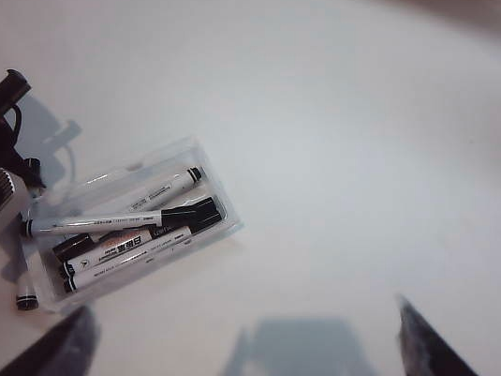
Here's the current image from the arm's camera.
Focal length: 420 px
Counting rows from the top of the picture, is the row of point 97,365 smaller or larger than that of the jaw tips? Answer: larger
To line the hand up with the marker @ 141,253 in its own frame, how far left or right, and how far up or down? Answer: left 5.0 inches, down 8.0 inches
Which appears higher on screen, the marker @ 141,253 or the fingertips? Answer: the marker @ 141,253
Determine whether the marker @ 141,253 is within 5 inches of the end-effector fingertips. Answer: nope
